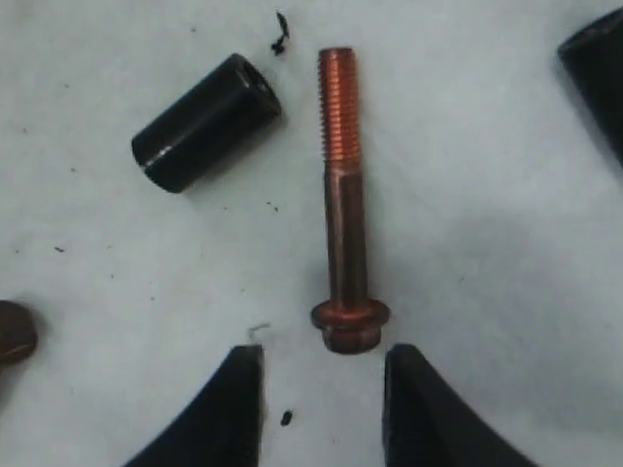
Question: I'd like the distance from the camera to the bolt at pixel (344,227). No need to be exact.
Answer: Around 15 cm.

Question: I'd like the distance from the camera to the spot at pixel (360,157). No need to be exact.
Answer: Around 16 cm.

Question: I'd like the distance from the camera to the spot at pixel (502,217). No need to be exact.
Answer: Around 15 cm.

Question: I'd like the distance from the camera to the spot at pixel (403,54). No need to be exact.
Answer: Around 15 cm.

